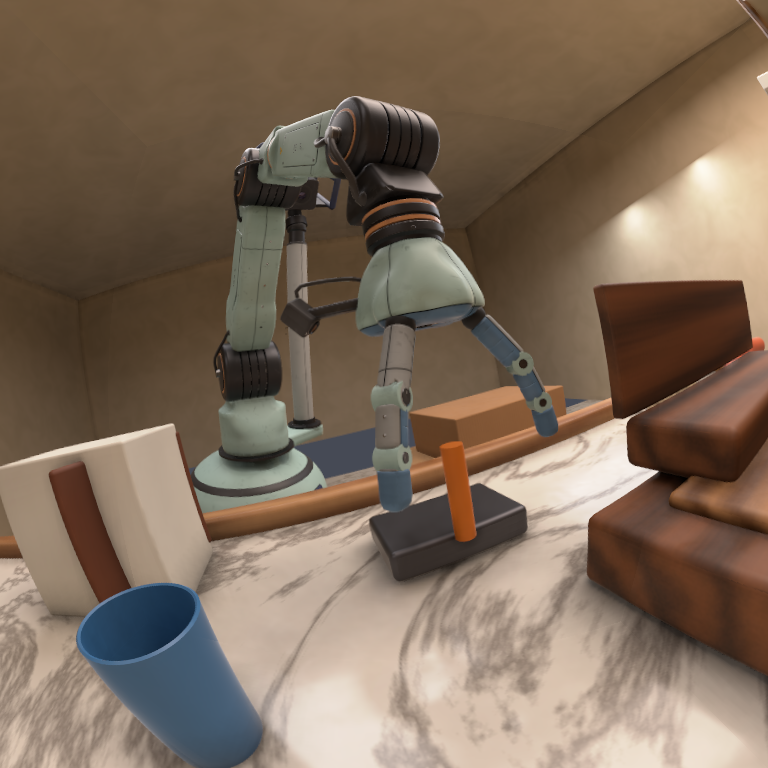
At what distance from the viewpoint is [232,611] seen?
9.17 inches

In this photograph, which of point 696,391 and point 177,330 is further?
point 177,330

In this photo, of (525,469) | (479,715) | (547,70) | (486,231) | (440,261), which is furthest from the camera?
(486,231)

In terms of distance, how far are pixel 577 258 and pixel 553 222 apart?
0.625 m

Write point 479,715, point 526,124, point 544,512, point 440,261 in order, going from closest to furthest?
1. point 479,715
2. point 440,261
3. point 544,512
4. point 526,124

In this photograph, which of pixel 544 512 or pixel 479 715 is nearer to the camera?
pixel 479 715

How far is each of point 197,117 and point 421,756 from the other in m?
3.274

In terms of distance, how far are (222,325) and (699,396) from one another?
565.3 centimetres

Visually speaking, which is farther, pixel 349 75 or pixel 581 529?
pixel 349 75

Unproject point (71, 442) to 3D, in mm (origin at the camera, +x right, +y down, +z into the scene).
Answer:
(-4655, 871, 3718)

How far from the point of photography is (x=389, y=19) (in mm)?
1403

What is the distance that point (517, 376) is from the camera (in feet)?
0.821

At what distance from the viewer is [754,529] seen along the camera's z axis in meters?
0.097

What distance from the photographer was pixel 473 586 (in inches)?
8.96

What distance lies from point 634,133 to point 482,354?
14.475ft

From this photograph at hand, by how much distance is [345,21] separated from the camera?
137.6cm

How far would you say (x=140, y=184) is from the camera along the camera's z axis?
245.3 centimetres

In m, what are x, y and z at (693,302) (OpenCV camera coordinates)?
(0.307, -0.081, 0.246)

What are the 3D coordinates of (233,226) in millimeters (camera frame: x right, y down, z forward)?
(-2012, -2105, 4077)

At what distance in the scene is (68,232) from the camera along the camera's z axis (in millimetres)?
2553

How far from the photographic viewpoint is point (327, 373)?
17.888 ft

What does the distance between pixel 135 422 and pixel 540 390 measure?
6.087m

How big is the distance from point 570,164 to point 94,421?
26.047ft
